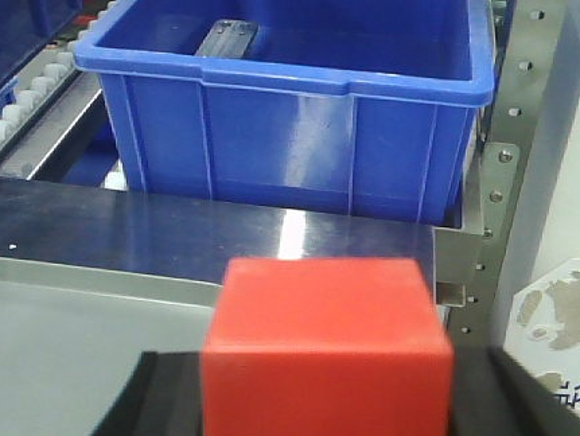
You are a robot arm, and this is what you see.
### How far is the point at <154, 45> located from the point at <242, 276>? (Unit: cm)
~64.5 cm

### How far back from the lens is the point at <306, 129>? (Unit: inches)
~22.8 in

